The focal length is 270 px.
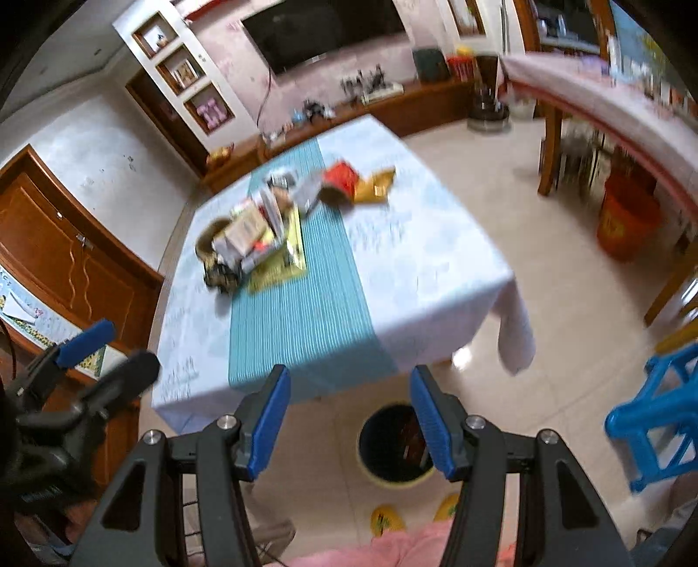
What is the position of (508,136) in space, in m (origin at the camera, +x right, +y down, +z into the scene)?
(1.101, -1.143, 1.356)

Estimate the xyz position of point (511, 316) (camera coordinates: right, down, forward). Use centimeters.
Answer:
(22.0, 2.2, 31.6)

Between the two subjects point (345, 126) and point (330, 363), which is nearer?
point (330, 363)

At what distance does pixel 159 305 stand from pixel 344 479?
203.4cm

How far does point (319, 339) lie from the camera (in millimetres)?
324

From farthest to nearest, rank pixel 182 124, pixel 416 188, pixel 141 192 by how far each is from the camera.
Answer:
pixel 182 124, pixel 141 192, pixel 416 188

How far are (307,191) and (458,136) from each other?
1.65m

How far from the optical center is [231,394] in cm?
35.3

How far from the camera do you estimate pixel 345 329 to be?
1.045 ft

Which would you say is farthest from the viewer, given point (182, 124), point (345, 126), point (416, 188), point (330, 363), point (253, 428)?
point (182, 124)

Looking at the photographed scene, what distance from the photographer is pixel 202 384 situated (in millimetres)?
361

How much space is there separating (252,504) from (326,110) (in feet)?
7.60

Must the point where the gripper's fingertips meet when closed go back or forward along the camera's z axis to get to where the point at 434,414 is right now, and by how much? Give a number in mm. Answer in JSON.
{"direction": "back", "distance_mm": 49}

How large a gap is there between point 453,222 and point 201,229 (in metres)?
0.65

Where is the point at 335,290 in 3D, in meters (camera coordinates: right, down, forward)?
(-0.019, -0.014, 0.355)

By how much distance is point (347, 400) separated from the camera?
0.92 meters

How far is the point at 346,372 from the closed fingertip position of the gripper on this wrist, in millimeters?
231

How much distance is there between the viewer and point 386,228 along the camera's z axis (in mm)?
378

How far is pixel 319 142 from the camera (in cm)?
64.2

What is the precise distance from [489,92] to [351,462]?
2.25 m

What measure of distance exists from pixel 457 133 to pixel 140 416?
3036mm

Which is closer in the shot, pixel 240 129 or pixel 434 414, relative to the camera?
pixel 434 414

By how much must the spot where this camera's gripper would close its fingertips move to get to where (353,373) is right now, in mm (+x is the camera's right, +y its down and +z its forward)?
(4, 64, 230)

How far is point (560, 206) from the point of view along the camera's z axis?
0.96 m

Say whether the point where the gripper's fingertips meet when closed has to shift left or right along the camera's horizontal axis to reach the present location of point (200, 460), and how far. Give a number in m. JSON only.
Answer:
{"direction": "left", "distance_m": 0.041}

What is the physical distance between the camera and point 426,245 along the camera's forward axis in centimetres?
33.5

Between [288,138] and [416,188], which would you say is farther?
[288,138]
